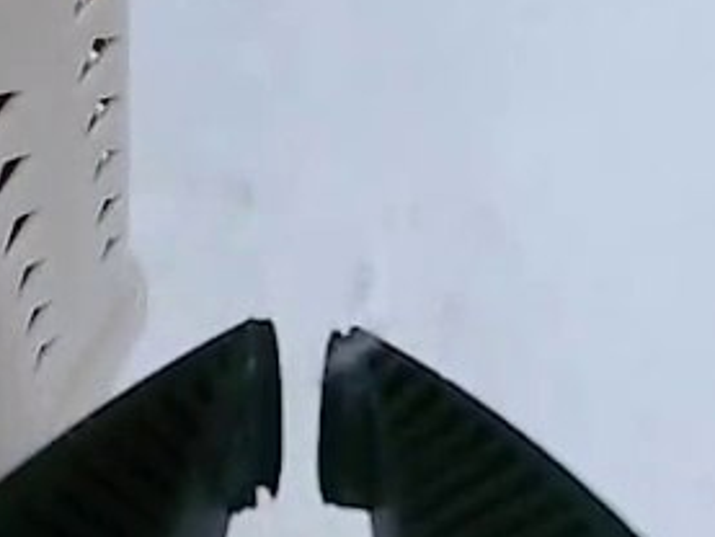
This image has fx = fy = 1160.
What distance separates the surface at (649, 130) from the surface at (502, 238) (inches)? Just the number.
2.4
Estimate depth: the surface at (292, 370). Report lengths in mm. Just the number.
283
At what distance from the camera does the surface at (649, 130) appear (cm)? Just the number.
33.3
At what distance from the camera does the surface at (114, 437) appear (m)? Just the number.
0.116
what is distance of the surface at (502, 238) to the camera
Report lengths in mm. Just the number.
309
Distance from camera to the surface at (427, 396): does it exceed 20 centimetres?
Nope.
